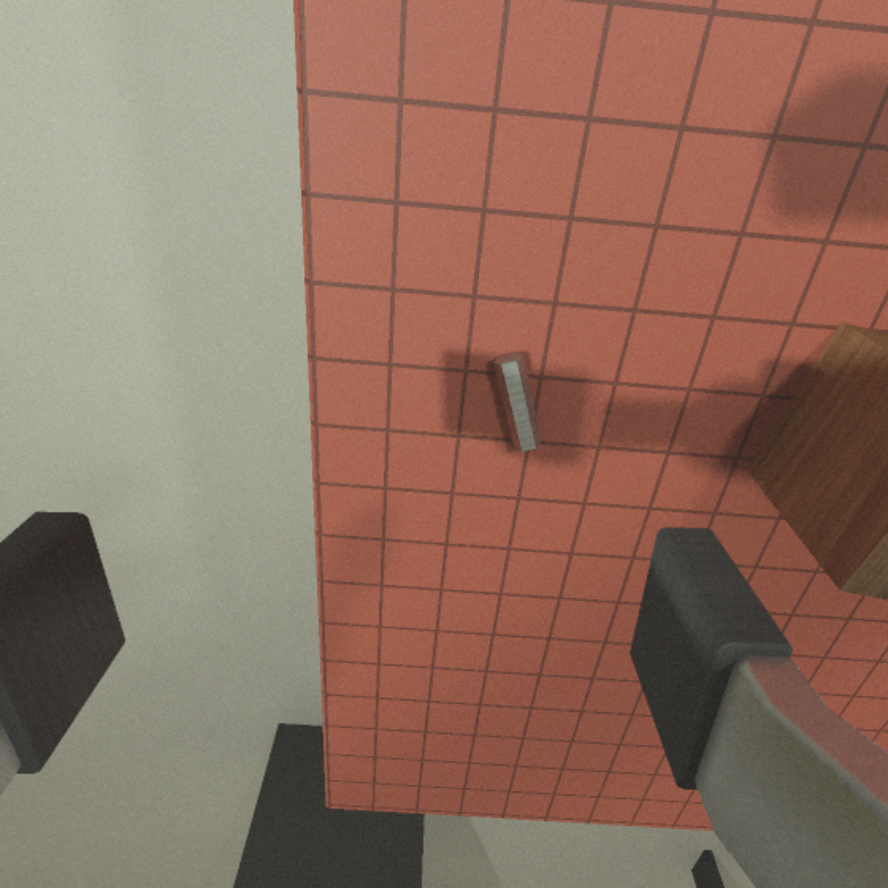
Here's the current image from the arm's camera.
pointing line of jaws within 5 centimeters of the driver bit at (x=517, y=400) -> yes
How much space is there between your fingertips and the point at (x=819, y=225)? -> 16.1 centimeters
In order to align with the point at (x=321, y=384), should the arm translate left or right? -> left
